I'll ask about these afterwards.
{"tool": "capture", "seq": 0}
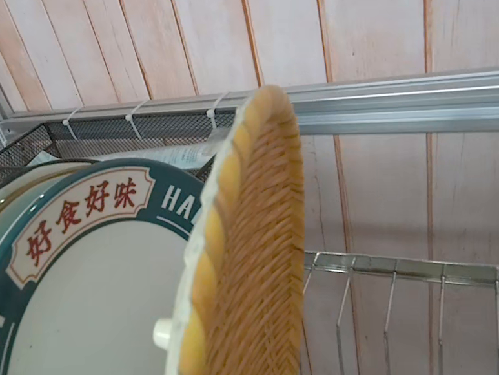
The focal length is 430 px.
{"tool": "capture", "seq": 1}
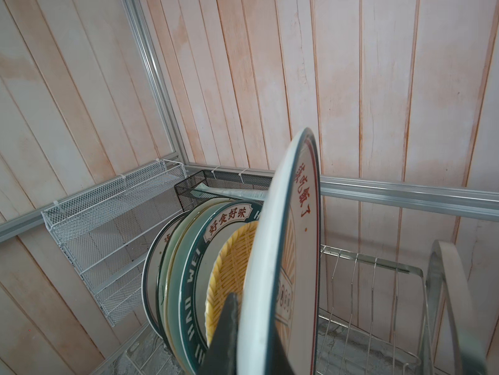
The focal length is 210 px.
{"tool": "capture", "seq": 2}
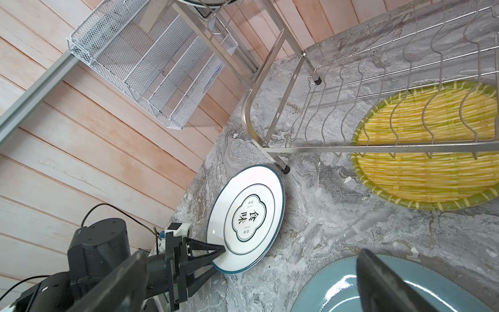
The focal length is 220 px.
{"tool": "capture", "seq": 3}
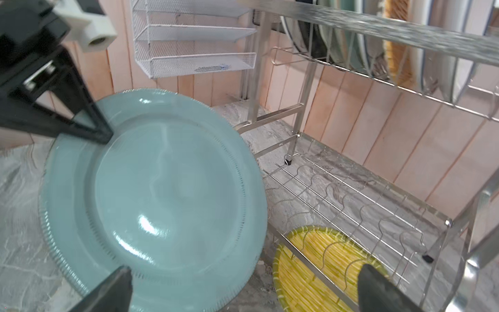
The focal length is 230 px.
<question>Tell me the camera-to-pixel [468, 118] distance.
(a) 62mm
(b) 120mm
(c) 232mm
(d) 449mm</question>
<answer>(d) 449mm</answer>
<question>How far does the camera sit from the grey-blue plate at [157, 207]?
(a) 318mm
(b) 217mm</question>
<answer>(b) 217mm</answer>
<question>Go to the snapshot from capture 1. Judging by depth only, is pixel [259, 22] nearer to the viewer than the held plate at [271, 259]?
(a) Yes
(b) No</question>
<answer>(b) No</answer>
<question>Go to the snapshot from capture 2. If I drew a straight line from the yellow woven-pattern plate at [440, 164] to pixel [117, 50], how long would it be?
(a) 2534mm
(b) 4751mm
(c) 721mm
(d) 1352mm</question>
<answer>(c) 721mm</answer>
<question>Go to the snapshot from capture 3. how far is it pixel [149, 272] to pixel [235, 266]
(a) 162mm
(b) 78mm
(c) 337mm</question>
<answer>(b) 78mm</answer>
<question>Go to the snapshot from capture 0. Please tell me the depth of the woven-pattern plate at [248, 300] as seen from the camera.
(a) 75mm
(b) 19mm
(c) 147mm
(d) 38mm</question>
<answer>(c) 147mm</answer>
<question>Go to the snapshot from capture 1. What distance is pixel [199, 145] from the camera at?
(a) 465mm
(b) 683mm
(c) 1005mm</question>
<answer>(b) 683mm</answer>
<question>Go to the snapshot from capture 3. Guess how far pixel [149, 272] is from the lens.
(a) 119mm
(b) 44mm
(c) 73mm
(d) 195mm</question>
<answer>(d) 195mm</answer>
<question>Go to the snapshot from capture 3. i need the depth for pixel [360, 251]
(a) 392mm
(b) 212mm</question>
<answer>(a) 392mm</answer>
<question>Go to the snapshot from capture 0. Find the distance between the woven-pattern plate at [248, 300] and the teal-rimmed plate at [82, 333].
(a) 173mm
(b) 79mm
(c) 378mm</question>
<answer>(b) 79mm</answer>
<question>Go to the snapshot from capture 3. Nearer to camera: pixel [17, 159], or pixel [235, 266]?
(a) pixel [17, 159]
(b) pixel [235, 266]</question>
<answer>(b) pixel [235, 266]</answer>
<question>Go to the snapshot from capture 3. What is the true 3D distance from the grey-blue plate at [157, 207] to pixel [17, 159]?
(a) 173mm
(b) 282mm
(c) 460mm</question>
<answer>(c) 460mm</answer>
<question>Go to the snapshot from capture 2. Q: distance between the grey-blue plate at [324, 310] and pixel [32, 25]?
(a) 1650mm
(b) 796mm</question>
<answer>(b) 796mm</answer>
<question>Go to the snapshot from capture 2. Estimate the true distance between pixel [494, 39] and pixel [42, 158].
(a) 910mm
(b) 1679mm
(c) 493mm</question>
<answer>(a) 910mm</answer>
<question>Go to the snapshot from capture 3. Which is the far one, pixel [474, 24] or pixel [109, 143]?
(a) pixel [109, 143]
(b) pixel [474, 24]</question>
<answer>(a) pixel [109, 143]</answer>
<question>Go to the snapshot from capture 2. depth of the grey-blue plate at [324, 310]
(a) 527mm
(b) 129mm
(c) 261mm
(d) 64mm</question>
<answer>(c) 261mm</answer>
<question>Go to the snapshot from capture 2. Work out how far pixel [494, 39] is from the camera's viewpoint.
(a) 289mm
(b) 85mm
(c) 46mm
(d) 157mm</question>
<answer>(a) 289mm</answer>
